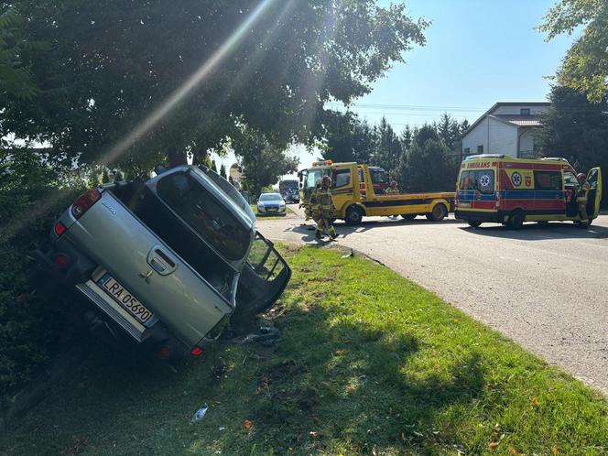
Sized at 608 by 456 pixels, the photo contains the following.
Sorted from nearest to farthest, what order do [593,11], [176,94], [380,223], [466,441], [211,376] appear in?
[466,441], [211,376], [176,94], [593,11], [380,223]

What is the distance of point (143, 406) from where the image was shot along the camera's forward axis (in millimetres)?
3844

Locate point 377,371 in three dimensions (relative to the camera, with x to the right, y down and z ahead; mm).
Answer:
(654, 1270, 4086)

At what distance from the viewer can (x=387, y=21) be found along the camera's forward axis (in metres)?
10.4

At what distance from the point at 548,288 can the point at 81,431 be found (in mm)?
6595

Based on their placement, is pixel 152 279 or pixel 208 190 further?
pixel 208 190

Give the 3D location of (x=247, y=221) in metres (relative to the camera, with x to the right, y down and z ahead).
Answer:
(-0.62, -0.08, 5.05)

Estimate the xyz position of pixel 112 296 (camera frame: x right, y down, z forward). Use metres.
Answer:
(-1.61, 0.57, 3.87)

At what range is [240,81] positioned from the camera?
26.5 ft

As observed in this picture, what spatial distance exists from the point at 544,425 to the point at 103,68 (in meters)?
8.36

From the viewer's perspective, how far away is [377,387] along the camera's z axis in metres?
3.81

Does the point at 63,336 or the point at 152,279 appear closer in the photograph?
the point at 152,279

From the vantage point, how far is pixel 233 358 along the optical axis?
15.7ft

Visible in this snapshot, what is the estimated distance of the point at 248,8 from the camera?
796 centimetres

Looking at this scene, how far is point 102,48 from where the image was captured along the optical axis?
318 inches

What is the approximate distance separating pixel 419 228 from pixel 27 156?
13.4 m

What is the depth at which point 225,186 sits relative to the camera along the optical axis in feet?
20.9

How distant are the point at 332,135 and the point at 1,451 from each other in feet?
27.9

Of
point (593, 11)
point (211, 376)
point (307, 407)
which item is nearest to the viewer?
point (307, 407)

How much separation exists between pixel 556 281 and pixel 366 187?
11.5m

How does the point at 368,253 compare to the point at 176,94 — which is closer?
the point at 176,94

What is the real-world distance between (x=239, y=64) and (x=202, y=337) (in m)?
5.82

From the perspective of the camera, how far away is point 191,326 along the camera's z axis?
3859 millimetres
